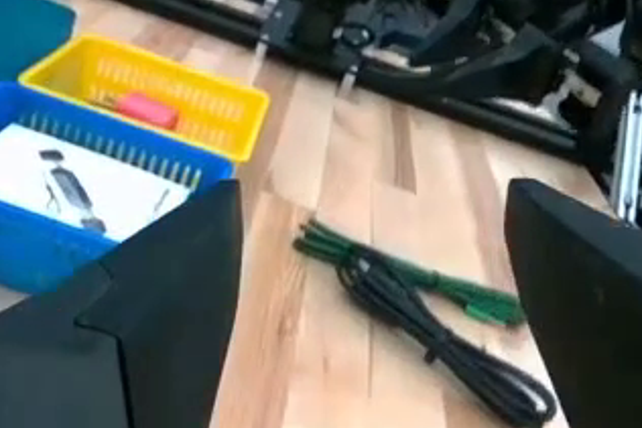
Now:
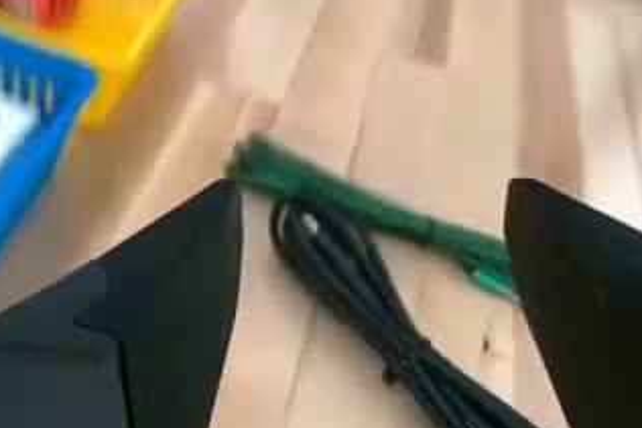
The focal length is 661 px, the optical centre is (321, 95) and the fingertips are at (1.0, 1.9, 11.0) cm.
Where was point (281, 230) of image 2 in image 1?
[345, 274]
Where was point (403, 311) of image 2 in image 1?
[432, 315]
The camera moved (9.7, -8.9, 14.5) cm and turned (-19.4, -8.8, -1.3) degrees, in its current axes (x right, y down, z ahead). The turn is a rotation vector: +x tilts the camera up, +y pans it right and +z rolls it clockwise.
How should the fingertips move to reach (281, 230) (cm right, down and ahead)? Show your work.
Match in image 1: (345, 274)
Lens distortion: small
With the camera's turn undone = (345, 274) rotated by (19.4, 8.8, 1.3) degrees = (445, 48)
Disparity in y = 48 − 230 = -182 px
Pixels from centre = 48 − 95 = -47 px
Depth = (focal length × move down − pixels from centre × move ahead) ÷ disparity = (661 × (-8.9) − (-47) × 14.5) ÷ (-182) = (-5882.9 − (-681.5)) ÷ (-182) = -5201.4 ÷ (-182) = 28.6 cm
Right of the camera = (x − centre x) × depth ÷ focal length = (281 − 321) × 28.6 ÷ 661 = -1.7 cm
Down from the camera = (y − centre y) × depth ÷ focal length = (230 − 95) × 28.6 ÷ 661 = 5.8 cm
From the fingertips = (right, down, depth) − fingertips = (-1.7, 5.8, 28.6) − (1.0, 1.9, 11.0) = (-2.7, 3.9, 17.6) cm
Between the fingers? no
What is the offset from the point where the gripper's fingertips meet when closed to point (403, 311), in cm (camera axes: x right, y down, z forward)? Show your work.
Match in image 1: (432, 315)
Lens distortion: small
With the camera's turn undone = (432, 315) rotated by (19.4, 8.8, 1.3) degrees = (529, 90)
Disparity in y = 90 − 311 = -221 px
Pixels from centre = 90 − 95 = -5 px
Depth = (focal length × move down − pixels from centre × move ahead) ÷ disparity = (661 × (-8.9) − (-5) × 14.5) ÷ (-221) = (-5882.9 − (-72.5)) ÷ (-221) = -5810.4 ÷ (-221) = 26.3 cm
Right of the camera = (x − centre x) × depth ÷ focal length = (403 − 321) × 26.3 ÷ 661 = 3.3 cm
Down from the camera = (y − centre y) × depth ÷ focal length = (311 − 95) × 26.3 ÷ 661 = 8.6 cm
From the fingertips = (right, down, depth) − fingertips = (3.3, 8.6, 26.3) − (1.0, 1.9, 11.0) = (2.3, 6.7, 15.3) cm
Between the fingers? no
